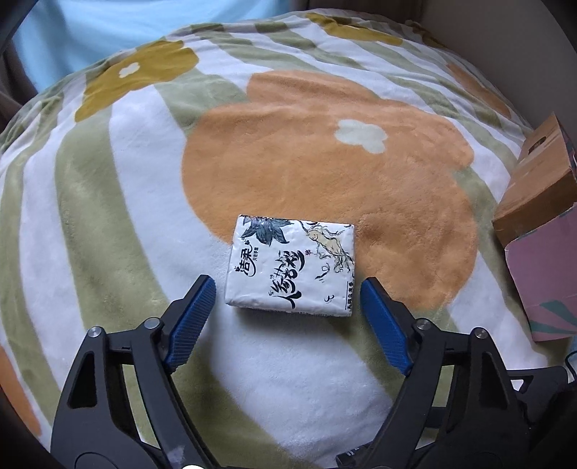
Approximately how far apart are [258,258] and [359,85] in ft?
0.799

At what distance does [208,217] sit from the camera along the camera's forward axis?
13.5 centimetres

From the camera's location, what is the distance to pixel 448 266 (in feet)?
0.433

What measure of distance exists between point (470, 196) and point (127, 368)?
0.956 ft

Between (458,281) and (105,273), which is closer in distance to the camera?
(105,273)

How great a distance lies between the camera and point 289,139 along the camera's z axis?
16.7 cm

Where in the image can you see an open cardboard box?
[541, 224]

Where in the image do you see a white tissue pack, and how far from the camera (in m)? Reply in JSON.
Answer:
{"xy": [290, 266], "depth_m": 0.103}

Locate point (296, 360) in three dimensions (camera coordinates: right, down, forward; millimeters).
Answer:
(4, 73, 99)

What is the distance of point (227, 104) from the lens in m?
0.182

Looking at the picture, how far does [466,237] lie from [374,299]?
0.391 ft

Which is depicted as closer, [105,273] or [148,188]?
[105,273]

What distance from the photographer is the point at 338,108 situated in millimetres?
192

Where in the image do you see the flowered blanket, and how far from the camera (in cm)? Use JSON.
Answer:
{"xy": [325, 162], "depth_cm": 15.6}

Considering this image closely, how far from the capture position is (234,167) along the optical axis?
0.153 metres

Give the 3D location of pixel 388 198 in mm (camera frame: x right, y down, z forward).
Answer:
(69, -15, 144)

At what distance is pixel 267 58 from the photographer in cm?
27.2

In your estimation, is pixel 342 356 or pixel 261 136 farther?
pixel 261 136

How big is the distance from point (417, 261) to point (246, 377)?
0.127 meters

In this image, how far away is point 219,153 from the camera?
0.517 ft
